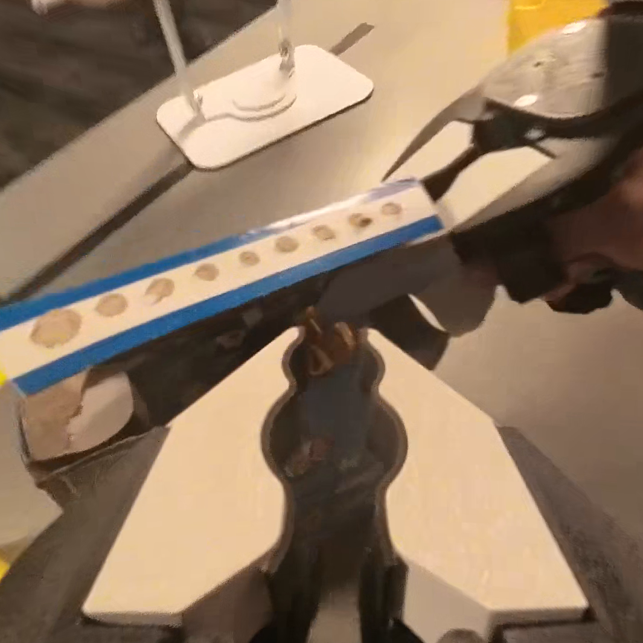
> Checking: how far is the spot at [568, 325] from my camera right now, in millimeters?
Somewhere near 352 mm.
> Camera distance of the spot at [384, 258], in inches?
Maybe 6.8 in.
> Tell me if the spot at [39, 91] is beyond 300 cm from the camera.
No.
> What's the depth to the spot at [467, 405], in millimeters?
Close to 99 mm.
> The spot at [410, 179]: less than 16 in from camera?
Yes.
